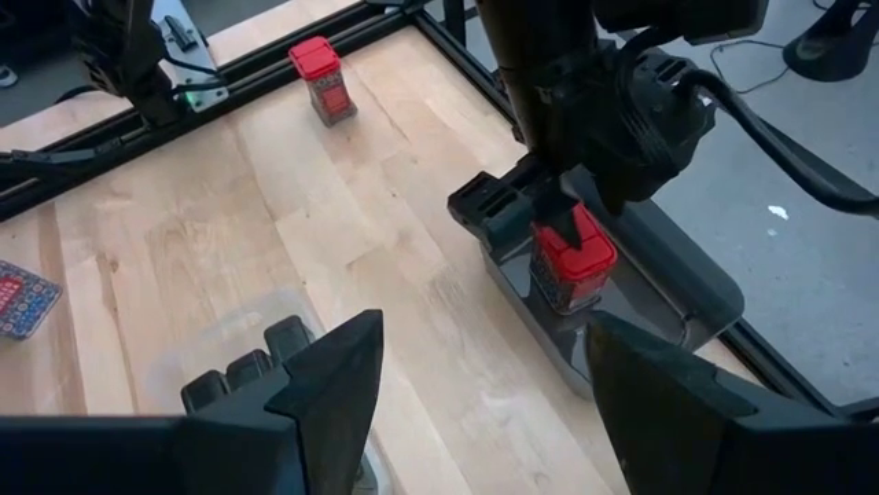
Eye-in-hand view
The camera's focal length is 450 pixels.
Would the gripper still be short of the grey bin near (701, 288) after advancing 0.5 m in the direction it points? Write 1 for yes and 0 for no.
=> 0
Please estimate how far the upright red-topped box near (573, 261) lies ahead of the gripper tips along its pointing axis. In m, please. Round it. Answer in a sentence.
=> The remaining forward travel before the fingers are even with the upright red-topped box near (573, 261) is 0.23 m.
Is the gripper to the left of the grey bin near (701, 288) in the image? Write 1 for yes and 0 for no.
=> 1
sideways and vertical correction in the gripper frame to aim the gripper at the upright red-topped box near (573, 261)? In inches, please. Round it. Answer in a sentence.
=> The alignment correction needed for the upright red-topped box near (573, 261) in gripper coordinates is 4 in to the right and 3 in down.
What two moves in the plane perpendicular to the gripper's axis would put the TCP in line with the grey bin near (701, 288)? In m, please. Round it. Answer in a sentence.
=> The in-plane displacement from the gripper axis to the grey bin near (701, 288) amounts to 0.20 m to the right and 0.10 m down.
